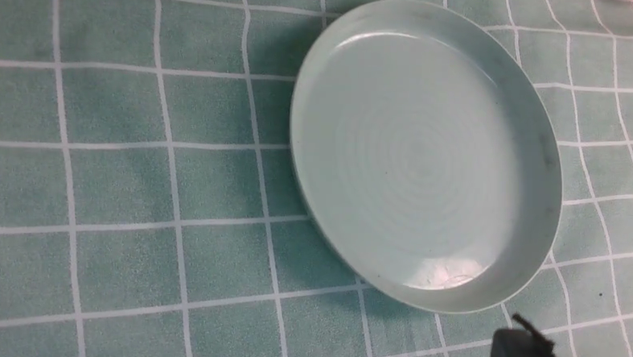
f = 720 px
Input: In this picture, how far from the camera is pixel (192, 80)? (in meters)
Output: 0.372m
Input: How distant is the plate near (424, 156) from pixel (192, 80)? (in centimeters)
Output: 14.4cm
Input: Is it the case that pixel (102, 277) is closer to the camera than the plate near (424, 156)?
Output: Yep
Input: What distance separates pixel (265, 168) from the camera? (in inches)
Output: 15.0in
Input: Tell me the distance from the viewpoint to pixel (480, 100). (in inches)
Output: 18.3in
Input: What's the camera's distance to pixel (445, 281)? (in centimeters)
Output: 41.6cm
